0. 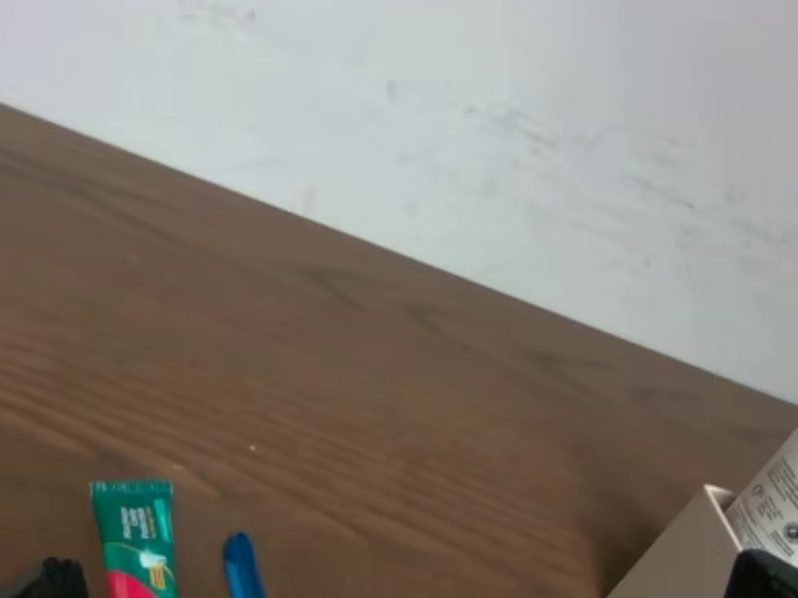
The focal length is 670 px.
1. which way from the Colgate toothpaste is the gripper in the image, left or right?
right
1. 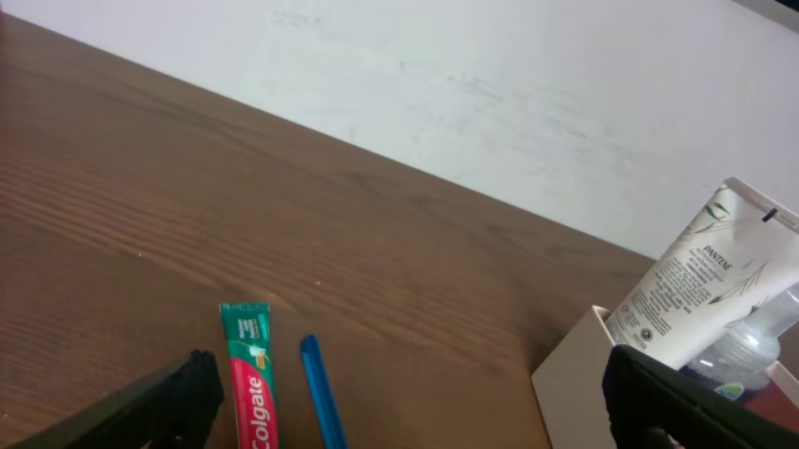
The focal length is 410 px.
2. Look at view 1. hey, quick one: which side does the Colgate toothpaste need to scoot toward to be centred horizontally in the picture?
right
